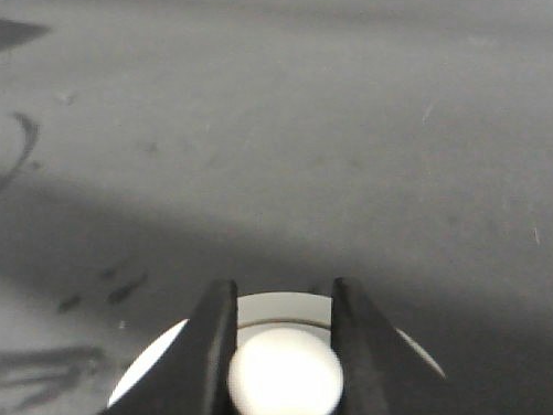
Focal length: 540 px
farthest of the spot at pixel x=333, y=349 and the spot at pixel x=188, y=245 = the spot at pixel x=188, y=245
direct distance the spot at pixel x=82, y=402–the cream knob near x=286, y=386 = 0.178 m
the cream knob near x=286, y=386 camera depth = 0.073 m
